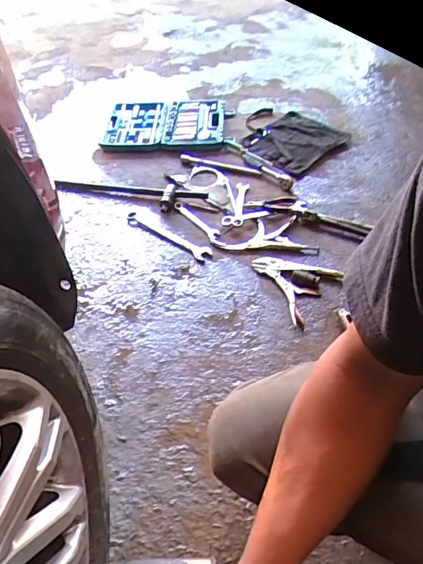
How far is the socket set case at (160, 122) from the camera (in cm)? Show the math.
Edges: (98, 144), (233, 140)
Actual span parallel to the image plane ≈ 42.9 cm
Span in pixels = √((233 − 98)² + (144 − 140)²) = 135 px
Focal length ≈ 450 px
Depth = focal length × actual span ÷ span in pixels = 450 × 42.9 ÷ 135 = 143.0 cm
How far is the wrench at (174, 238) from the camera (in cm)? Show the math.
Edges: (127, 214), (212, 257)
Actual span parallel to the image plane ≈ 24.0 cm
Span in pixels = √((212 − 127)² + (257 − 214)²) = 95 px
Depth = focal length × actual span ÷ span in pixels = 450 × 24.0 ÷ 95 = 113.7 cm
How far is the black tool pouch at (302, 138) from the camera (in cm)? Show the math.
Edges: (247, 118), (332, 152)
Actual span parallel to the image plane ≈ 27.8 cm
Span in pixels = √((332 − 247)² + (152 − 118)²) = 92 px
Depth = focal length × actual span ÷ span in pixels = 450 × 27.8 ÷ 92 = 136.0 cm
